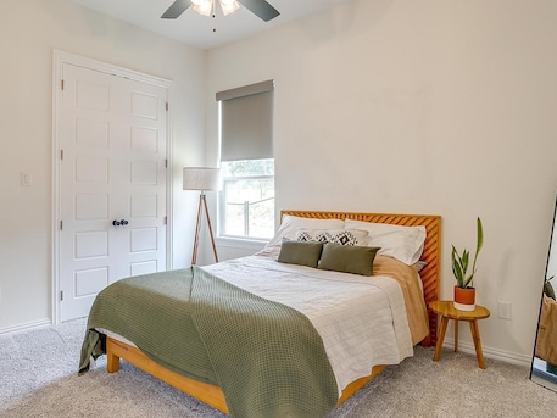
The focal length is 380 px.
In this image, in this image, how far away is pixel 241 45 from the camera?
423 cm

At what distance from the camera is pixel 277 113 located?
400 cm

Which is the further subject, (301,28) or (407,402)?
(301,28)

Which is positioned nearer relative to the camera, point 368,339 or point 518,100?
point 368,339

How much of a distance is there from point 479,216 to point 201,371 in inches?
91.6

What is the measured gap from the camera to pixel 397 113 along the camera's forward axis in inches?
130

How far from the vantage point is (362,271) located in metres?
2.70

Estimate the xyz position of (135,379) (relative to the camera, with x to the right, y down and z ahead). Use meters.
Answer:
(-0.90, 1.07, 2.31)

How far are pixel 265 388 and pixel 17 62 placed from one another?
3188mm

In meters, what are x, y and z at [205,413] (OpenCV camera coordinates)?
(-0.39, 1.08, 1.99)

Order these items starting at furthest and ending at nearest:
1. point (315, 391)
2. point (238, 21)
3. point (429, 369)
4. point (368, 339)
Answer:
point (238, 21) > point (429, 369) > point (368, 339) > point (315, 391)

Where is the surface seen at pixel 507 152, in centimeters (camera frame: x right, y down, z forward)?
(162, -41, 289)

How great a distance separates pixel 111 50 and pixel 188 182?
1.52 m

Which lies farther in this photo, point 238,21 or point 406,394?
point 238,21

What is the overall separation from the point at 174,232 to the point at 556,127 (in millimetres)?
3520

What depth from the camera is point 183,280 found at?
238 cm

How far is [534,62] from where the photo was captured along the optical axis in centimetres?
278

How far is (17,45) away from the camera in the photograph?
9.57ft

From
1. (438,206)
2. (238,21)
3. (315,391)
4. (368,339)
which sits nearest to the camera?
(315,391)

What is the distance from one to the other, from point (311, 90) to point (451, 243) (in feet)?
6.15

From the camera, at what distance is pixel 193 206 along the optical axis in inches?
178

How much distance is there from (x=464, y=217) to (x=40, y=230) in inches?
138

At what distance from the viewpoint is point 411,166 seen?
327 centimetres
